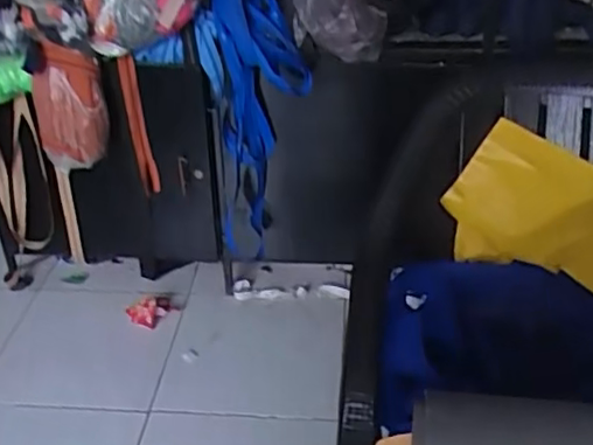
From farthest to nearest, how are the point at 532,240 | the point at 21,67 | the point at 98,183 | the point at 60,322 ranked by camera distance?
the point at 60,322, the point at 98,183, the point at 21,67, the point at 532,240

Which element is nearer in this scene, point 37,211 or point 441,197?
point 441,197

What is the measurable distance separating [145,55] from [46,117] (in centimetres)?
26.0

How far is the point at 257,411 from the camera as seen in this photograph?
1.539 metres

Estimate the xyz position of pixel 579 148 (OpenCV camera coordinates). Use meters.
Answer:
(0.469, -0.122, 1.202)

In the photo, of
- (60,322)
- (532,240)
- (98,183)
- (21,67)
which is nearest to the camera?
(532,240)

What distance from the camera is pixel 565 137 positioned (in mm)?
1201

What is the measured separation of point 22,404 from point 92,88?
72.1 centimetres

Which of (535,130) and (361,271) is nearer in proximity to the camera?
(535,130)

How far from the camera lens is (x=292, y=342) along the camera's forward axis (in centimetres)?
178.9

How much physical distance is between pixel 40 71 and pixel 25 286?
0.665m

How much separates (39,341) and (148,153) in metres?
0.599

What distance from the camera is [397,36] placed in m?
1.423

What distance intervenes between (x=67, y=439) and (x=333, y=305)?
71.1 centimetres

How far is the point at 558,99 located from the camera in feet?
3.867

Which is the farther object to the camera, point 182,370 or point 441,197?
point 182,370

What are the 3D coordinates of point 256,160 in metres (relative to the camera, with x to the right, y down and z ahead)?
(-0.090, -0.137, 1.593)

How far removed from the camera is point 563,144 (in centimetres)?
120.7

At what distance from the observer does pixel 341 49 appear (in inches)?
56.73

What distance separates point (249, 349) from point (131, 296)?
35.5 cm

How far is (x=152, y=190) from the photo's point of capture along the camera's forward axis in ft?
5.455

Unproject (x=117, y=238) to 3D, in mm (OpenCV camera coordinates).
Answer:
(-438, 40, 1748)

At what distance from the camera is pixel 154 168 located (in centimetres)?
163.4
